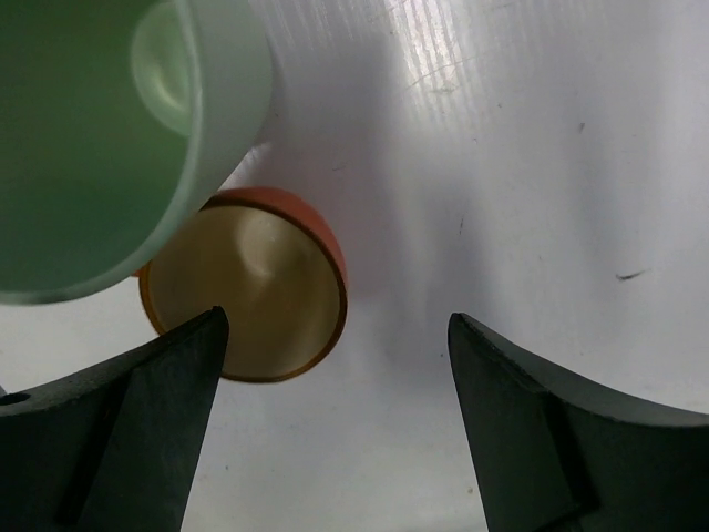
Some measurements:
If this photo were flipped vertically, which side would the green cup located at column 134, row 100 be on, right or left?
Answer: Left.
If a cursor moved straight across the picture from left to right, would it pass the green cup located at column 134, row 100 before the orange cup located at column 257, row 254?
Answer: Yes.
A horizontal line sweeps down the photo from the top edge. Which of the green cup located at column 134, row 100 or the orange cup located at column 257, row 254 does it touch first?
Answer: The green cup.
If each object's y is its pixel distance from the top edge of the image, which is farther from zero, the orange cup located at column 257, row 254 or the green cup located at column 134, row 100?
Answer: The orange cup.
